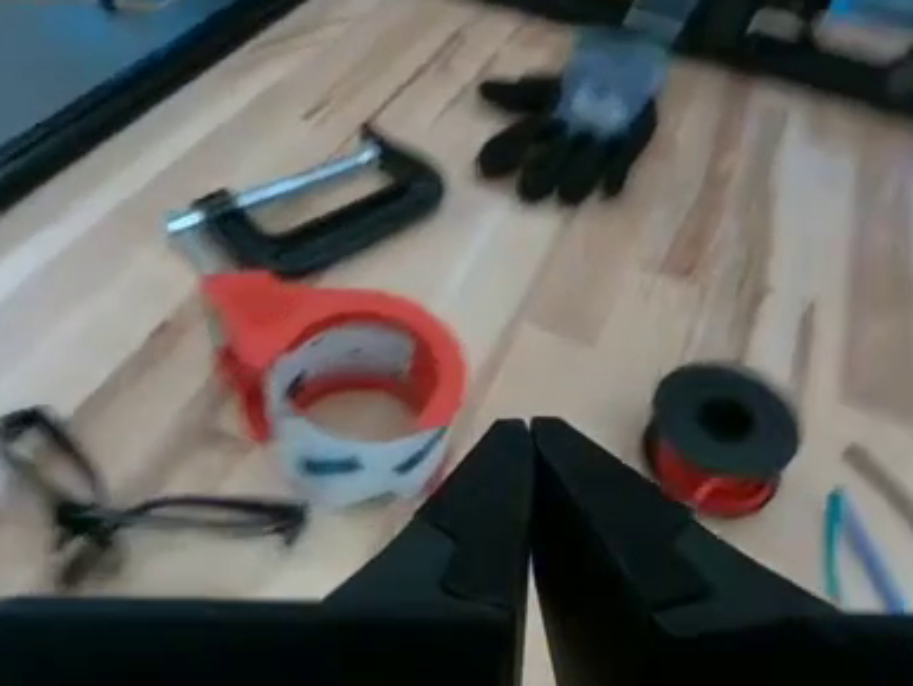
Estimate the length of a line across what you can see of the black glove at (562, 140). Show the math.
Actual size ≈ 11.5 cm
Opposite edges: (493, 138), (647, 143)
Apparent size = √((647 - 493)² + (143 - 138)²) = 154 px
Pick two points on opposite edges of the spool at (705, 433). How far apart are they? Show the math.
Actual size ≈ 6.1 cm
Opposite edges: (654, 409), (782, 470)
Apparent size = √((782 - 654)² + (470 - 409)²) = 142 px
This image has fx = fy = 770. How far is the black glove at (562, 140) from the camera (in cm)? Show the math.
Depth = focal length × actual size / apparent size = 770 × 11.5 / 154 = 57.5 cm
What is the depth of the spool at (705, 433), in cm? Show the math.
Depth = focal length × actual size / apparent size = 770 × 6.1 / 142 = 33.1 cm
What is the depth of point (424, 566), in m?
0.066
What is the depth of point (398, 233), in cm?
48.8
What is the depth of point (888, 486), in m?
0.380
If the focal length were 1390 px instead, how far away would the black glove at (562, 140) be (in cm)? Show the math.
Depth = focal length × actual size / apparent size = 1390 × 11.5 / 154 = 103.8 cm
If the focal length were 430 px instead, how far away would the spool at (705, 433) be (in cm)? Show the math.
Depth = focal length × actual size / apparent size = 430 × 6.1 / 142 = 18.5 cm
